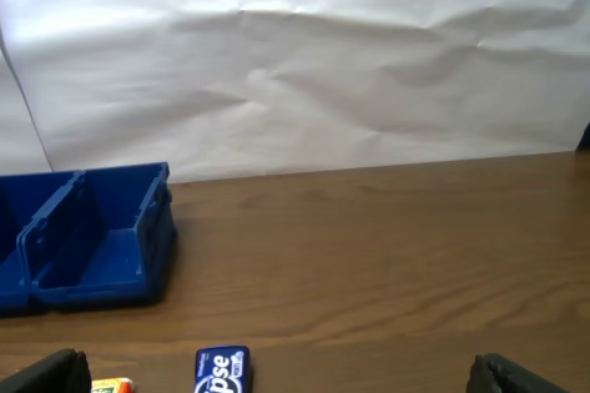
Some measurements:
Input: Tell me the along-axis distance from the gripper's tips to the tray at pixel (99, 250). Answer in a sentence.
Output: For the fingertips to be even with the tray at pixel (99, 250), the arm must advance 31.4 centimeters.
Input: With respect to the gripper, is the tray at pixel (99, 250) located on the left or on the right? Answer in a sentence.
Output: Aligning the TCP with the tray at pixel (99, 250) requires a shift to the left.
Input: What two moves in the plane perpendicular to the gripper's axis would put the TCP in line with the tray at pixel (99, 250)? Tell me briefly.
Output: Move 21.3 centimeters to the left and 16.4 centimeters down.
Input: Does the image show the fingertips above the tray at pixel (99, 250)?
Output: No.
